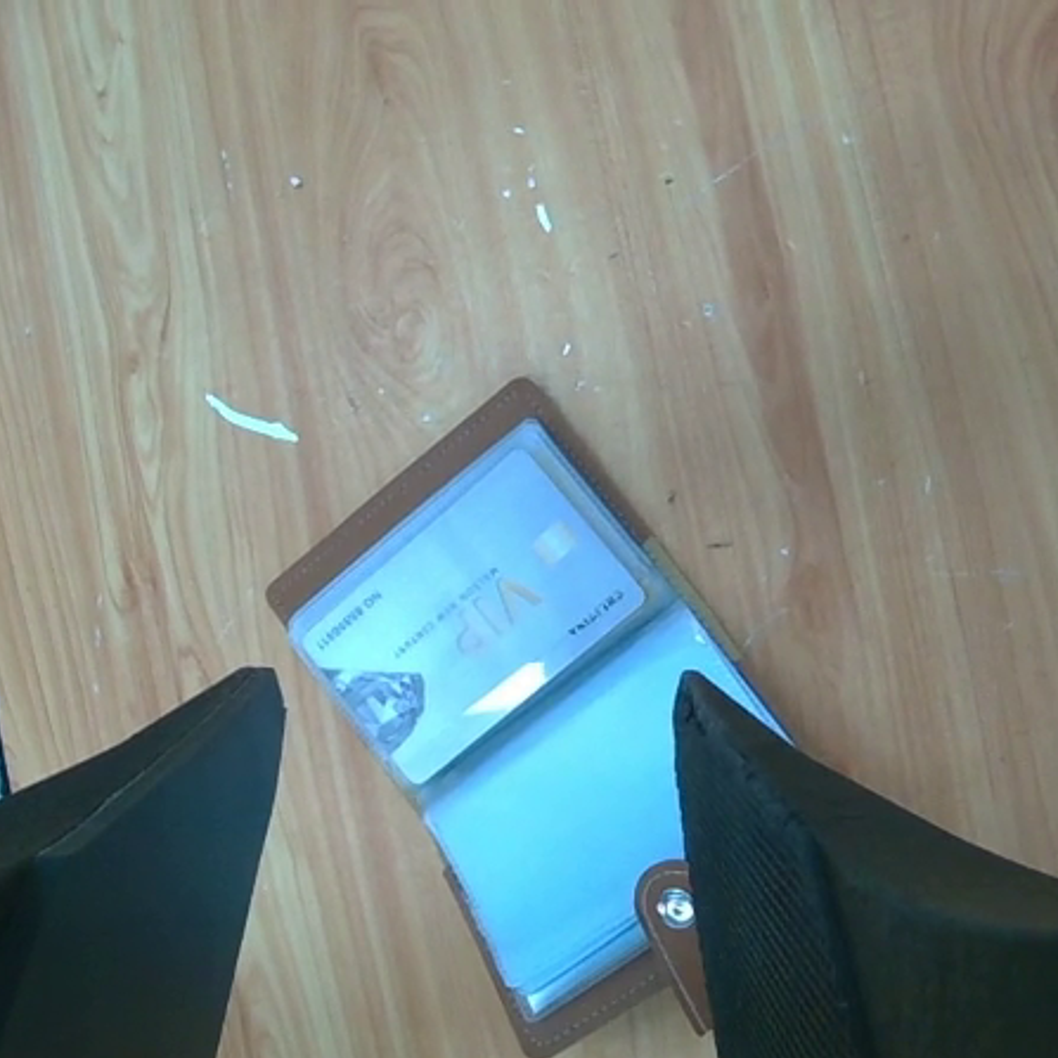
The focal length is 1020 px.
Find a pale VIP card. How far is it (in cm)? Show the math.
Location: (505, 590)
Edges: (353, 716), (584, 517)
Span in the image = sqrt((584 - 353)^2 + (716 - 517)^2) = 305 px
Real span ≈ 8.7 cm
Distance = focal length * real span / span in the image = 1020 * 8.7 / 305 = 29.1 cm
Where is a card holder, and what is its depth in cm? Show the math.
Location: (325, 602)
Edges: (405, 790), (707, 618)
Span in the image = sqrt((707 - 405)^2 + (790 - 618)^2) = 348 px
Real span ≈ 9.8 cm
Distance = focal length * real span / span in the image = 1020 * 9.8 / 348 = 28.7 cm
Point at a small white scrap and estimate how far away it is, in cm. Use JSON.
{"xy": [240, 420], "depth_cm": 31.3}
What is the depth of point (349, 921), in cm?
30.6
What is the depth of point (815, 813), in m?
0.091
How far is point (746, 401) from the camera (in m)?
0.277
